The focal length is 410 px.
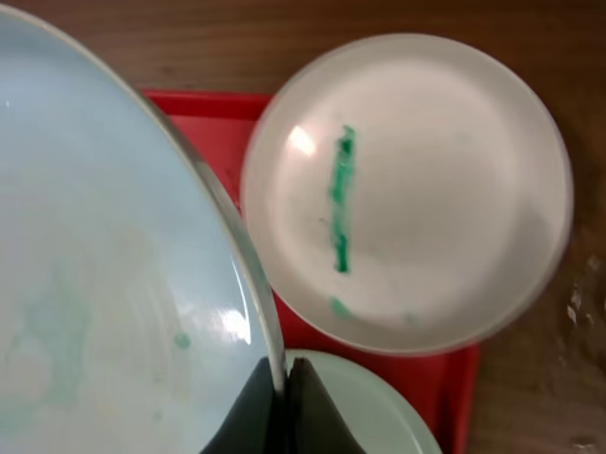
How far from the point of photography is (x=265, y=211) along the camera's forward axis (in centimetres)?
27.8

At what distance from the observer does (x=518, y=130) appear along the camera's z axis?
21.9 cm

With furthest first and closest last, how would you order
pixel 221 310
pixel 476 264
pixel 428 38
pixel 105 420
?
pixel 476 264
pixel 428 38
pixel 105 420
pixel 221 310

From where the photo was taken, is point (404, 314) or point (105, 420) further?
point (404, 314)

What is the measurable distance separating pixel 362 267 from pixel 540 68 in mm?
167

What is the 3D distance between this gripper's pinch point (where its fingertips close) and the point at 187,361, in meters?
0.032

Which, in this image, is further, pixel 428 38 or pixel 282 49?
pixel 282 49

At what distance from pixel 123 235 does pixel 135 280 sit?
1.3cm

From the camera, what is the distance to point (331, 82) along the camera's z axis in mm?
253

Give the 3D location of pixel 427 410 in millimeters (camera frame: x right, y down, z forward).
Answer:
(81, 120, 271)

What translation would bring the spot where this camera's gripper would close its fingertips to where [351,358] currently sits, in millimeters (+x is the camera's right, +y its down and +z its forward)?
(38, 56, 187)

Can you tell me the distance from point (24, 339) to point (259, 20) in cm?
25.9

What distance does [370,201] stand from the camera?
0.268 meters

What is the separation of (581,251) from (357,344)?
5.81 inches

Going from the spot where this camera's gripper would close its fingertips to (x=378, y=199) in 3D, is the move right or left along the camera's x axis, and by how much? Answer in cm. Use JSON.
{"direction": "right", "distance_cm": 5.3}

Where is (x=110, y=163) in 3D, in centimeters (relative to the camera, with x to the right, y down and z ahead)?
(-5.2, -1.7, 10.9)

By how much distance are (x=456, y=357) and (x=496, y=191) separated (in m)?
0.107

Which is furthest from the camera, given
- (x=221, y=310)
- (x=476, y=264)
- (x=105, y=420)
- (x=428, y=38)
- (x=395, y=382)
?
(x=395, y=382)

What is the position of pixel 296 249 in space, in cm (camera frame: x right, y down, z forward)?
(-0.5, 1.5, 28.1)

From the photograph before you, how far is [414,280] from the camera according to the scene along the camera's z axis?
0.264 meters

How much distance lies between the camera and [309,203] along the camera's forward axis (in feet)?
0.907

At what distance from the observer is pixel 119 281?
0.377 ft

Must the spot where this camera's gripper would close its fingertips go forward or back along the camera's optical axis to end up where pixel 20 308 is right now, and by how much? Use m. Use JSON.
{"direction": "forward", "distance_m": 0.035}

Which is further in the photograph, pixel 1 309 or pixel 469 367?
pixel 469 367

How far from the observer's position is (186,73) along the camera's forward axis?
30.9 centimetres

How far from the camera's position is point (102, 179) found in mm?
111

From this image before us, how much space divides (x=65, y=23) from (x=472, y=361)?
0.405 m
